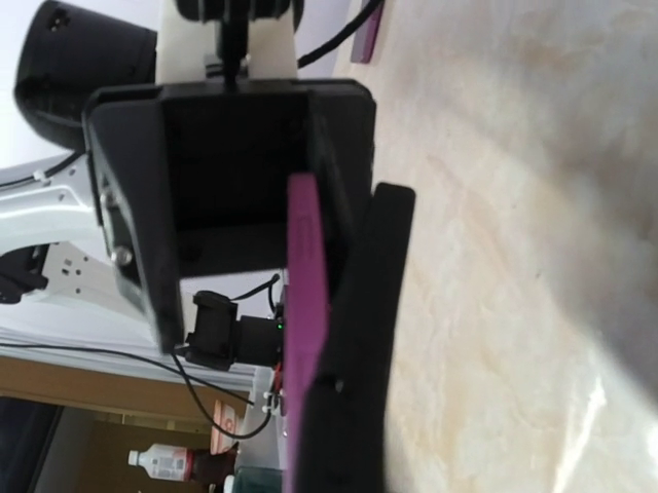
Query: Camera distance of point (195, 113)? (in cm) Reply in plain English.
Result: The distance from the camera to point (195, 113) is 15.6 centimetres.
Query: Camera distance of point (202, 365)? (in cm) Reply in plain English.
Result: The distance from the camera to point (202, 365) is 63.2 centimetres.
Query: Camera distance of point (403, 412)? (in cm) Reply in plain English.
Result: The distance from the camera to point (403, 412) is 29.5 centimetres.
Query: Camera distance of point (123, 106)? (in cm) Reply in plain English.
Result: The distance from the camera to point (123, 106) is 14.4 centimetres.
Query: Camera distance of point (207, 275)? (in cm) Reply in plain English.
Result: The distance from the camera to point (207, 275) is 18.6 centimetres.
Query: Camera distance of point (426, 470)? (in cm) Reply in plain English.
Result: The distance from the camera to point (426, 470) is 25.4 centimetres.
